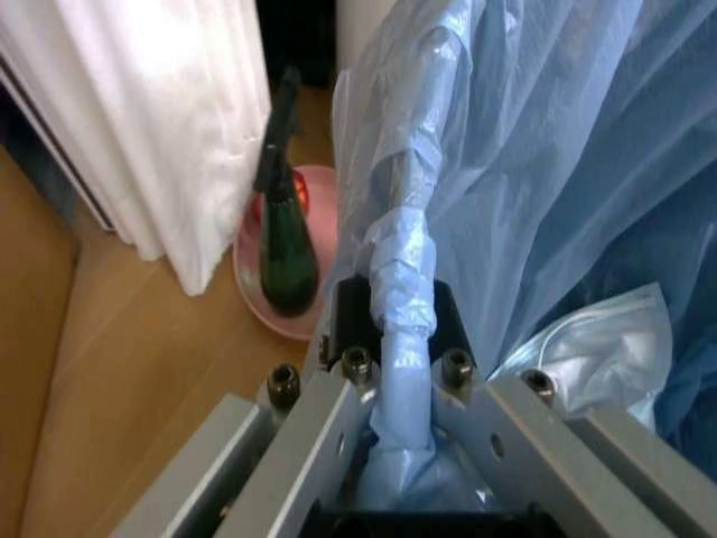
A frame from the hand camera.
| range to the pale blue bag seen at (404, 337) | 8.9 centimeters |
| range to the green spray bottle seen at (286, 252) | 41.4 centimeters |
| range to the spot at pixel (639, 187) | 18.7 centimeters |
| range to the pink dish seen at (252, 286) | 48.7 centimeters |
